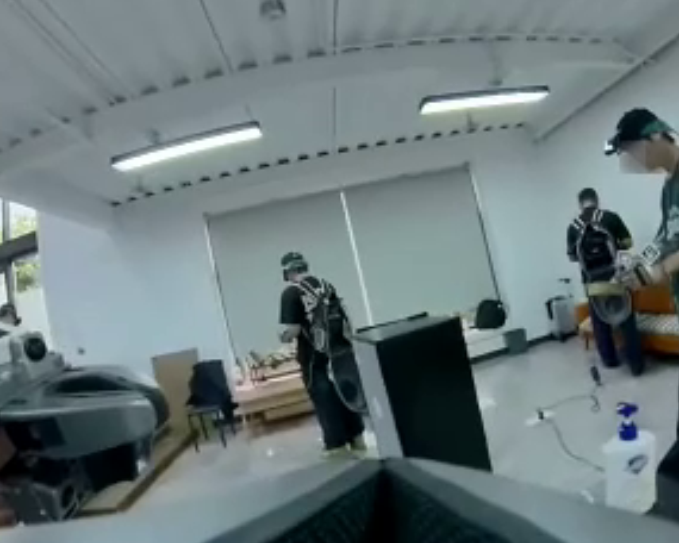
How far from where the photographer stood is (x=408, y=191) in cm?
424.5

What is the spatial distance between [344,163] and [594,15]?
9.511 feet

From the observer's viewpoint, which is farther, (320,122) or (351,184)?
(351,184)

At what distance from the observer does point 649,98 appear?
2.31 metres

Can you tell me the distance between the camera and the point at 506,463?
1.79 meters

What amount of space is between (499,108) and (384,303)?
254.1cm

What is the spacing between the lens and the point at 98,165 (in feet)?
9.68

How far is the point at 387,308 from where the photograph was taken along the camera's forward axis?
164.02 inches

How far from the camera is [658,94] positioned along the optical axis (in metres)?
2.20

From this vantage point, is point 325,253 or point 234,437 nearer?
point 234,437

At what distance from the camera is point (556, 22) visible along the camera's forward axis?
2017 mm

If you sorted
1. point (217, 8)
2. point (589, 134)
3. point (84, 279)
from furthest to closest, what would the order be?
point (84, 279)
point (589, 134)
point (217, 8)

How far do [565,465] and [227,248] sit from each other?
152.66 inches

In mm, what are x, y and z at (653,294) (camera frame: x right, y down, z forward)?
(2653, 181, 2375)

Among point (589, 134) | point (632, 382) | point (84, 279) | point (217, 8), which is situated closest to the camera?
point (217, 8)

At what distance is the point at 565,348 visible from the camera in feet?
11.10

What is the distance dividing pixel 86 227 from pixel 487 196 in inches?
191.42

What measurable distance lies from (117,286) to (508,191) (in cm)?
483.8

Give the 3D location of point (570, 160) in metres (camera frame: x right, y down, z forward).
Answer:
(2.651, -1.320, 3.574)

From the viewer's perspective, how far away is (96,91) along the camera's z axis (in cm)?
198.9

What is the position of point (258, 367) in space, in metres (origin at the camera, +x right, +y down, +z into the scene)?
(-0.877, 1.025, 3.766)

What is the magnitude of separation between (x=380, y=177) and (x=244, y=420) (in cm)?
306.0

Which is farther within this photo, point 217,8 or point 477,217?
point 477,217
